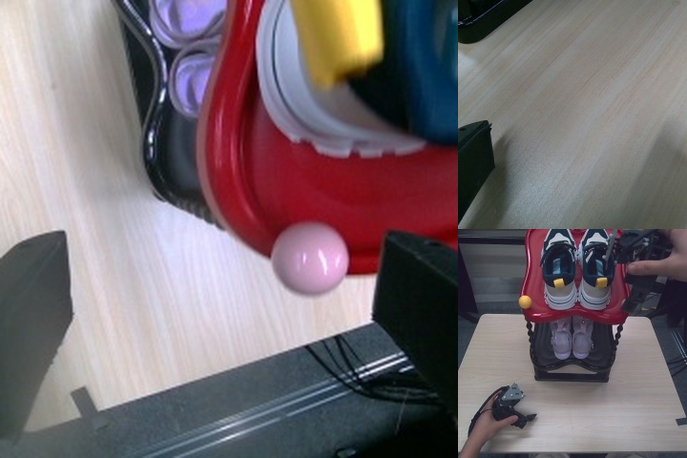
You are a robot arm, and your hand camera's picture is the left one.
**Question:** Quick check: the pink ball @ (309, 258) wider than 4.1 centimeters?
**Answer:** No

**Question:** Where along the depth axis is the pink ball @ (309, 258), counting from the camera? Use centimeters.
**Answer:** 16.6 centimeters

